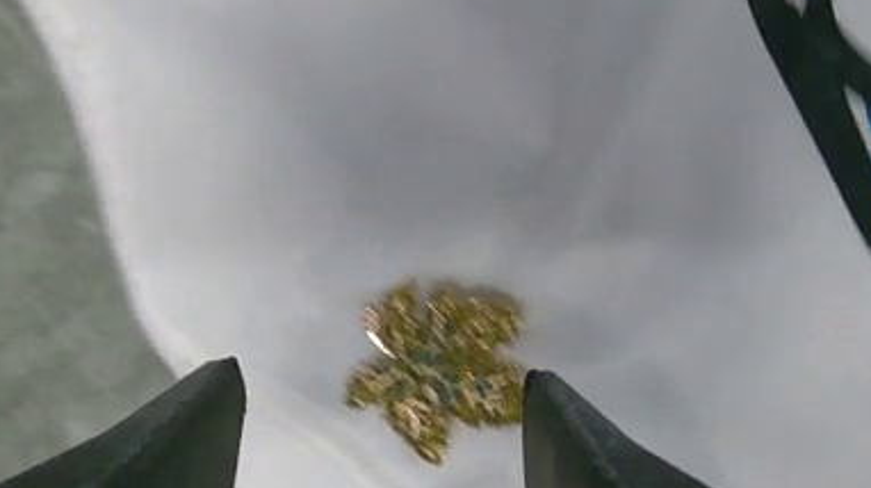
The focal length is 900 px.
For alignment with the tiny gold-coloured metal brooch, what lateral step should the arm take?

right: 0.010 m

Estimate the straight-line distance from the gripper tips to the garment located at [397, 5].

around 0.069 m

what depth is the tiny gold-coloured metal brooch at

around 0.199 m

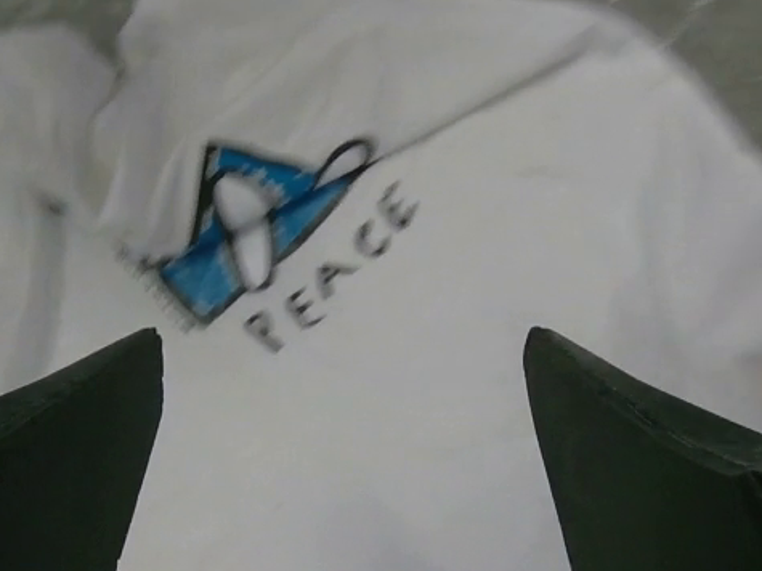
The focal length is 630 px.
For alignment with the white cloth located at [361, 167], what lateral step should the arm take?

right: 0.001 m

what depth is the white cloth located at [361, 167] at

around 0.418 m

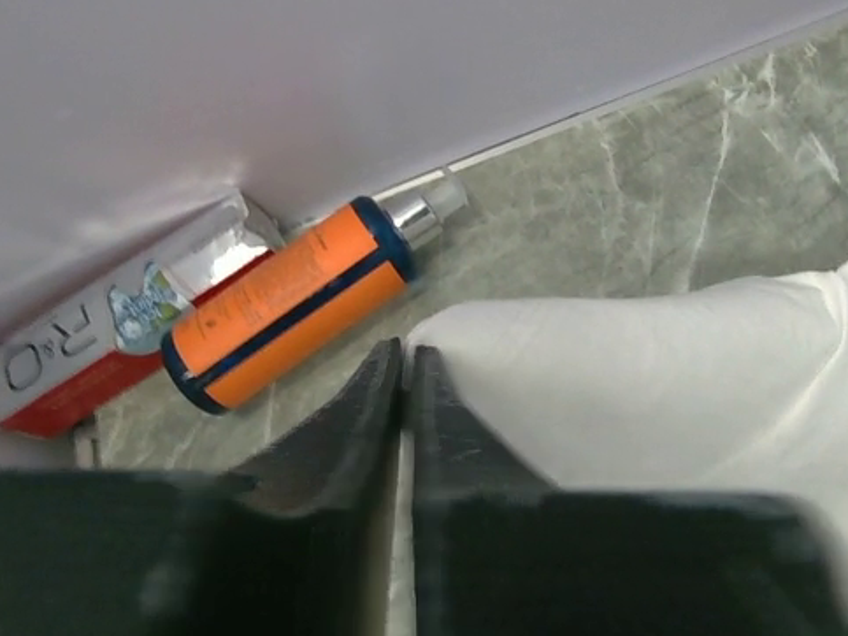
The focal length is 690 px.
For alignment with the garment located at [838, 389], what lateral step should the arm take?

right: 0.176 m

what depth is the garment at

around 0.290 m

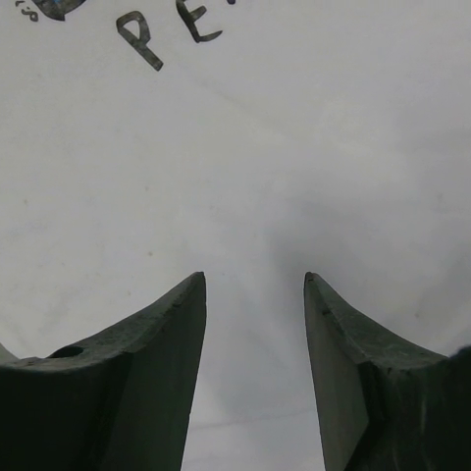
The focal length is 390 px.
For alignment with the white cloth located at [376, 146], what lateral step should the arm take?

right: 0.063 m

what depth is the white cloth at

around 0.209 m

